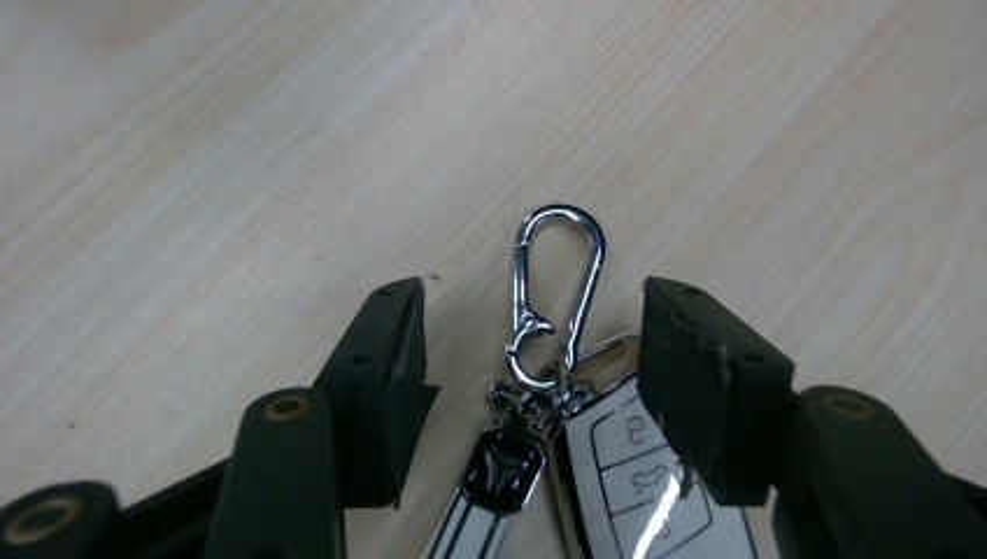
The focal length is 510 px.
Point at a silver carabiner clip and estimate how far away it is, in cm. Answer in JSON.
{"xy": [531, 327], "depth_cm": 12.1}
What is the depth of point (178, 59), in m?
0.120
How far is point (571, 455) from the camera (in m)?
0.114
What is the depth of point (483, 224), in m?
0.125
